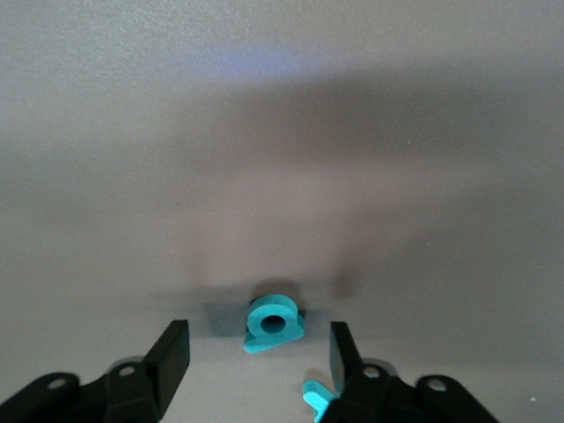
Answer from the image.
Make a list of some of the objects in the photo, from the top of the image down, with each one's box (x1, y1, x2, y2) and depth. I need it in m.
1. teal plastic part: [243, 294, 305, 353]; 0.164 m
2. teal plastic part: [303, 380, 337, 423]; 0.178 m

